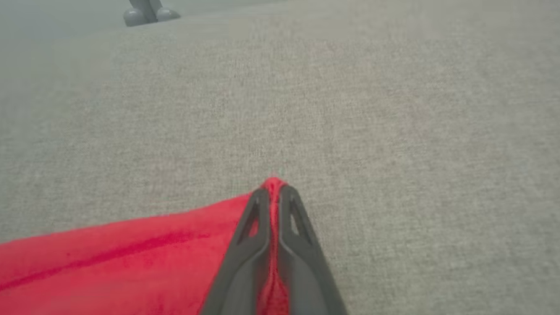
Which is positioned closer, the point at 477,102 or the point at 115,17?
the point at 477,102

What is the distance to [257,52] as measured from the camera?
0.206 m

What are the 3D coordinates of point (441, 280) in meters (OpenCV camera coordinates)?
(0.059, 0.045, 0.111)

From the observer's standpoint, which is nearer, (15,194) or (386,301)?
(386,301)

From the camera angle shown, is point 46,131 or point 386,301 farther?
point 46,131

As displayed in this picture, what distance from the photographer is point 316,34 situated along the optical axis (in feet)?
0.703

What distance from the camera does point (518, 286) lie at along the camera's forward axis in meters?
0.108

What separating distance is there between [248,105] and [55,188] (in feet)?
0.358

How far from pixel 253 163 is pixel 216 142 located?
0.083ft

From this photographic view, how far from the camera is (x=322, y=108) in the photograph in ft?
0.546

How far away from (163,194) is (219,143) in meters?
0.038

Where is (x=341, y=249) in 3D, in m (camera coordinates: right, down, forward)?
(0.024, 0.036, 0.120)

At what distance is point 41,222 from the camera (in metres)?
0.138

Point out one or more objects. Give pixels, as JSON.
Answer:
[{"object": "red cloth", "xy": [59, 285]}]

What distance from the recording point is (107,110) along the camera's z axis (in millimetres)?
183

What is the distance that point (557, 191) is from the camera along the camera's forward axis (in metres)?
0.128

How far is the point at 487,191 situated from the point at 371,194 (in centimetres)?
4.8

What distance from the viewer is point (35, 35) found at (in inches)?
22.55
